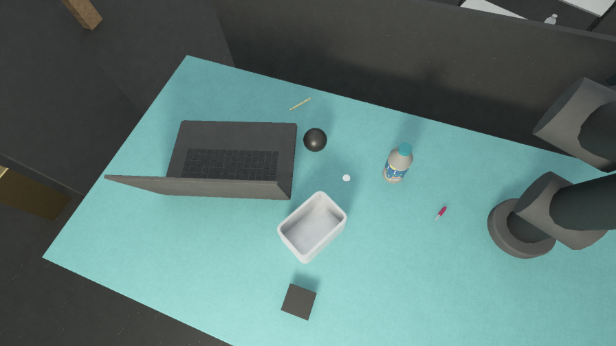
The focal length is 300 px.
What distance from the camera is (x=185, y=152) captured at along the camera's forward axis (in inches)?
34.47

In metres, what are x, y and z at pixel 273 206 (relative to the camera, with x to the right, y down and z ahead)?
(-0.092, 0.090, 0.805)

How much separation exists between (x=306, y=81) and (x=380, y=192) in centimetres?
70.2

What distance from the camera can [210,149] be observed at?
0.876 metres

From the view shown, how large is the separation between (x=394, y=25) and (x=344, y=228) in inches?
25.21

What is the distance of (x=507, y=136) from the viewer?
1.172 meters

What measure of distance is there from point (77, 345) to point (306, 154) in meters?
1.524

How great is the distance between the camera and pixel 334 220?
2.556ft

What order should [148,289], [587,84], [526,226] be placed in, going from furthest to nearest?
[148,289] > [526,226] > [587,84]

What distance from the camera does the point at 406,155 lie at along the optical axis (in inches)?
27.66

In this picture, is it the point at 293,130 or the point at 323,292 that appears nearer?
the point at 323,292

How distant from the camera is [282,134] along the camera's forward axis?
886mm

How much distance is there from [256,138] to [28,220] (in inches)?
67.83

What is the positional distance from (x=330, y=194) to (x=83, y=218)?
2.181 ft

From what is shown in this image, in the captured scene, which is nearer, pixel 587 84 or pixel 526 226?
pixel 587 84

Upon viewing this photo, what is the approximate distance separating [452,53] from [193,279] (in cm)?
98.1

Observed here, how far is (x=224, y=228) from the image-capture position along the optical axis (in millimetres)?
787

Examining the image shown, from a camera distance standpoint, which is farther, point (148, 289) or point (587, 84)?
point (148, 289)

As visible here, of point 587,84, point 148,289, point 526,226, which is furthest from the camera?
point 148,289

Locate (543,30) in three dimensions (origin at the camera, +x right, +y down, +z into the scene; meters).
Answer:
(0.612, -0.371, 0.793)

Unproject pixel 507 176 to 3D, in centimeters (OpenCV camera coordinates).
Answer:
(53.0, 1.0, 80.9)

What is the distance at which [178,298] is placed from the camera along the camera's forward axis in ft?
2.361

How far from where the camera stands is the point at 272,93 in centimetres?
96.8
